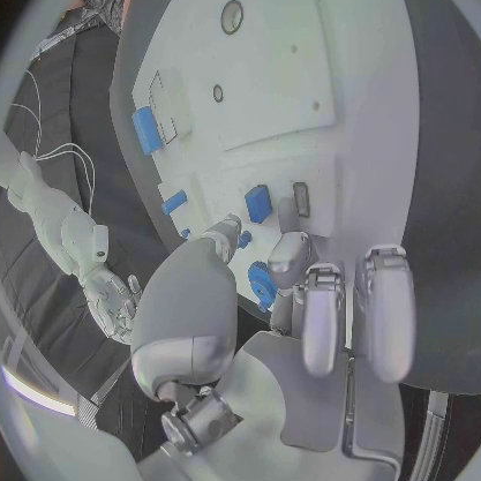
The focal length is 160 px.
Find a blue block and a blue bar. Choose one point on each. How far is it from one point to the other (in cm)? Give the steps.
Blue block: pixel (257, 200), depth ≈ 12.2 cm
Blue bar: pixel (177, 200), depth ≈ 20.4 cm
Offset across the image ≈ 12.4 cm
Depth offset = 20.4 - 12.2 = 8.2 cm
Total distance = sqrt(offset across the image^2 + depth offset^2) = sqrt(12.4^2 + 8.2^2) = 14.9 cm
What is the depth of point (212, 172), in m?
0.170
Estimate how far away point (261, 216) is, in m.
0.129
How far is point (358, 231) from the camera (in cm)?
10.8
